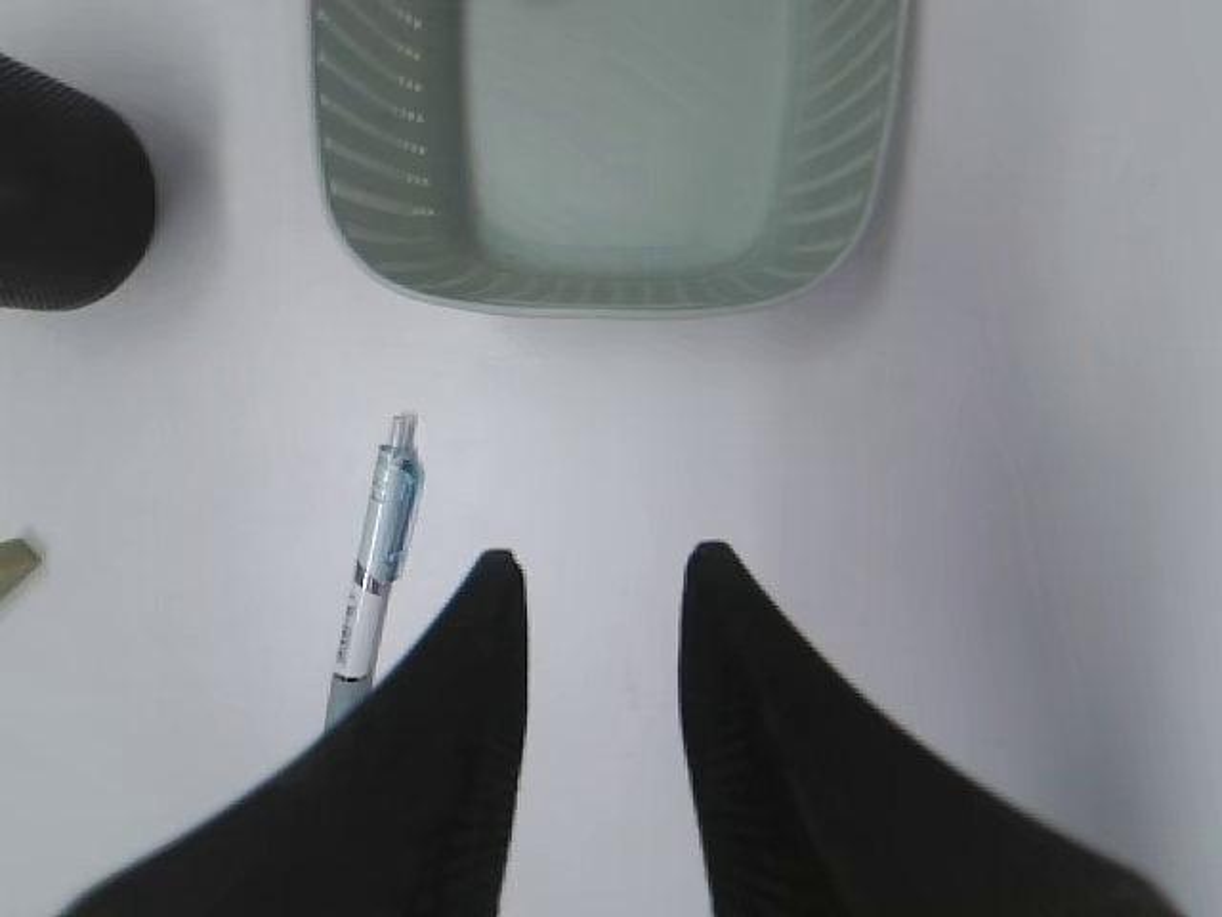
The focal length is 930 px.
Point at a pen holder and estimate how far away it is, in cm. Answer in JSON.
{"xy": [79, 195], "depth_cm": 28.6}
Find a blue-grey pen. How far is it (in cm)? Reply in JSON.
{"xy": [396, 472], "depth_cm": 32.7}
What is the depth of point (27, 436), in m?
0.338
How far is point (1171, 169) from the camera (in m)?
0.318
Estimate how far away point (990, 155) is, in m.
0.319
